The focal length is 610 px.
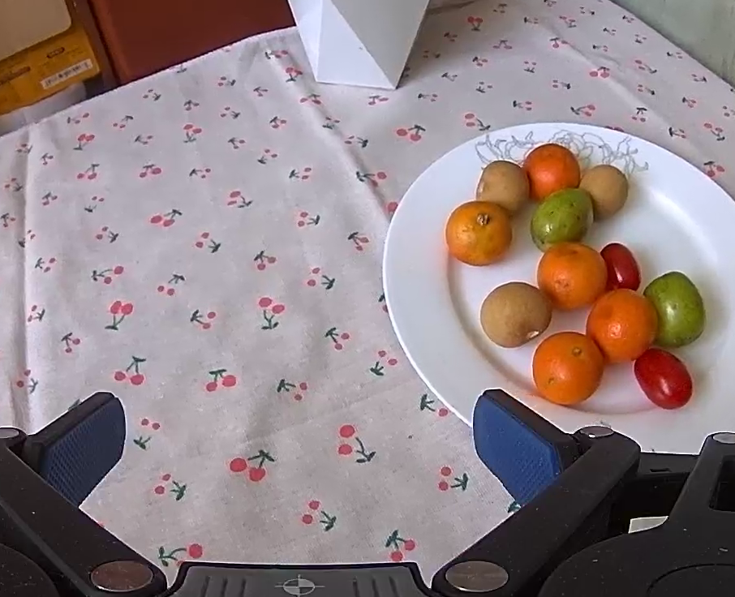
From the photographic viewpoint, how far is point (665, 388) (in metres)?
0.224

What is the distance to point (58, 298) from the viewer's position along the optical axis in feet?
0.936

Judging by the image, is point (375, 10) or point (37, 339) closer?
point (37, 339)

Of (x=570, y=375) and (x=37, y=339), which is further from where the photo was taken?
(x=37, y=339)

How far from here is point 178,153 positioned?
35.0cm

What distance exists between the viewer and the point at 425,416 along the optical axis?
0.809 feet

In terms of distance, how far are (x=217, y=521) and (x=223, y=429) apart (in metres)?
0.040

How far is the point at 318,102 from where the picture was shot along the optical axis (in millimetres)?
376

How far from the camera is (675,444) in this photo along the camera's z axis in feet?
0.716

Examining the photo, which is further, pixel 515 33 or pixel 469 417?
pixel 515 33

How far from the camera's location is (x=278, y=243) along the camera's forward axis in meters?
0.305

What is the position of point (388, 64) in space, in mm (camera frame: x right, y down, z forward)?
(15, -147, 365)

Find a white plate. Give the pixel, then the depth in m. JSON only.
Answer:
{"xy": [722, 254], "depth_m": 0.274}

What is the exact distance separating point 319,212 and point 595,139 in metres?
0.162

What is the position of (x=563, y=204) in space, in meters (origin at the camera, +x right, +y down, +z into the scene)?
(0.092, -0.043, 0.271)

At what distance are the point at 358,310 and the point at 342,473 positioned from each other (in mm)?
79

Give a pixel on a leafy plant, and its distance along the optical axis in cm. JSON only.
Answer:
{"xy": [357, 15], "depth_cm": 32.6}

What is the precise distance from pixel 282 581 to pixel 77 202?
1.065 ft

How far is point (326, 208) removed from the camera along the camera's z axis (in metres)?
0.317
